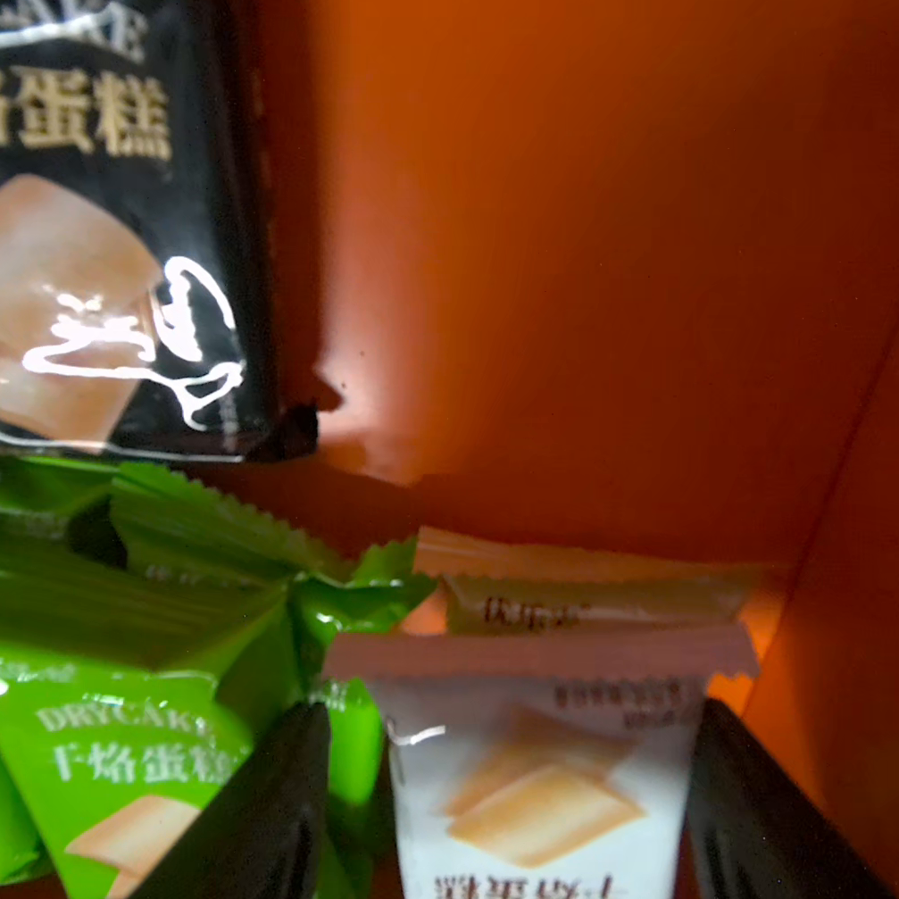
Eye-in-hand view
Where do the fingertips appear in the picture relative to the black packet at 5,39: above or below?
Below.
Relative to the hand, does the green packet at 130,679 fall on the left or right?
Left.
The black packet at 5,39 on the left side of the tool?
Yes.
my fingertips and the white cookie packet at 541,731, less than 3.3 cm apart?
Yes.
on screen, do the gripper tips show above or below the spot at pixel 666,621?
Below.
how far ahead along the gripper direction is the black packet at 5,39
6 mm.
